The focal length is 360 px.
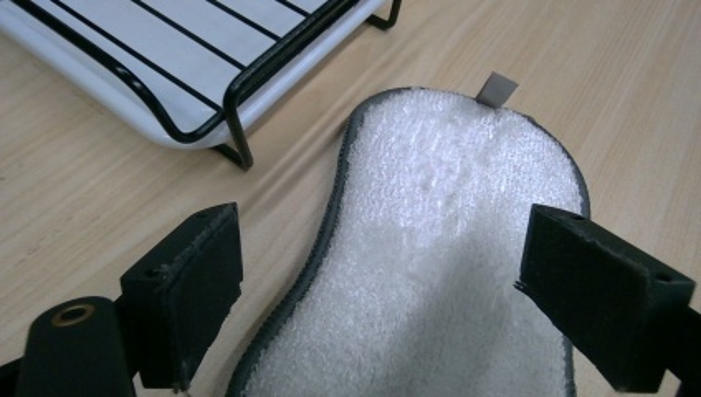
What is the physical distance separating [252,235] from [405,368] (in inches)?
2.71

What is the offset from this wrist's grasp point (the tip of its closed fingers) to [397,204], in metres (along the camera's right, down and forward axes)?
(0.008, -0.005, 0.024)

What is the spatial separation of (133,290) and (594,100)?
208 mm

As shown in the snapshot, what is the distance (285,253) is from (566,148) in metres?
0.13

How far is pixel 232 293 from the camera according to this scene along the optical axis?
88 mm

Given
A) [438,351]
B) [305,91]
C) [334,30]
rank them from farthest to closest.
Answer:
1. [305,91]
2. [334,30]
3. [438,351]

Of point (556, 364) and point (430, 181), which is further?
point (430, 181)

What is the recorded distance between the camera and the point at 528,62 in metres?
0.19

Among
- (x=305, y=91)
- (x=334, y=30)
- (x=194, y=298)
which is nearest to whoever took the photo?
(x=194, y=298)

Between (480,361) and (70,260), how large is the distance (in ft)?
0.46

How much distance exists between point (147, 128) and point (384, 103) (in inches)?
3.69

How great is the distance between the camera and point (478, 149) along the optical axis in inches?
5.92

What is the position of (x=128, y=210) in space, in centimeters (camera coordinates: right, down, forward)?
(-8.1, 0.4, 13.0)

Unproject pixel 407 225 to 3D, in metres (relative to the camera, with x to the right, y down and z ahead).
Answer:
(0.021, 0.010, 0.134)

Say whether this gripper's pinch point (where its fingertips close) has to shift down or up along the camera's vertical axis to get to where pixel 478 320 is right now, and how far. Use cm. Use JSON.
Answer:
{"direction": "down", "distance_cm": 3.3}

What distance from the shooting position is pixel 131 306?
2.40 inches

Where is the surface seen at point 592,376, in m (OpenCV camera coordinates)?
(0.081, 0.060, 0.119)

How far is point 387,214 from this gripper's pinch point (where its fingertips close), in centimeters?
2.2

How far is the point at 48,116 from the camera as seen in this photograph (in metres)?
0.14

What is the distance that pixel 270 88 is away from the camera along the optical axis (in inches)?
5.03

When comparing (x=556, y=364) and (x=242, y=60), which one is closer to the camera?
(x=556, y=364)

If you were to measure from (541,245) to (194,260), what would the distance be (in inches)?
3.12

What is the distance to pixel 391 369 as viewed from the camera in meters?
0.11

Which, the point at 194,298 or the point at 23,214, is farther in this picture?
the point at 23,214

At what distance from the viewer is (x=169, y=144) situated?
11.9 cm

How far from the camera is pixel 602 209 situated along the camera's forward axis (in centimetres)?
15.0

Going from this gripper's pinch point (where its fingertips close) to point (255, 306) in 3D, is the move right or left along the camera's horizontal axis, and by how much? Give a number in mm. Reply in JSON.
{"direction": "left", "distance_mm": 41}
